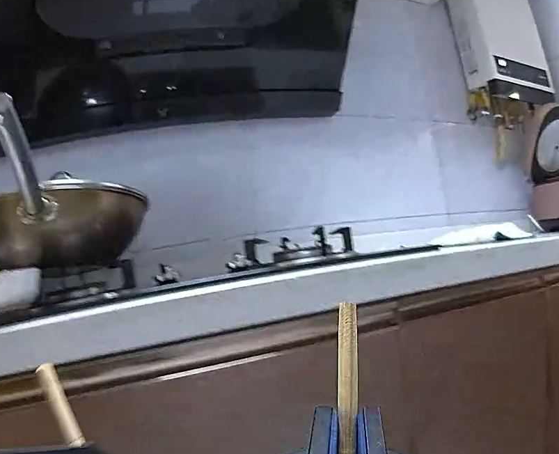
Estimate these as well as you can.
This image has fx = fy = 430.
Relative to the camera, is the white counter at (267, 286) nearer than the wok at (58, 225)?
Yep
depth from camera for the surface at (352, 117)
1.169 meters from the camera.
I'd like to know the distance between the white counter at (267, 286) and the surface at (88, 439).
Best guess: 0.255 meters.
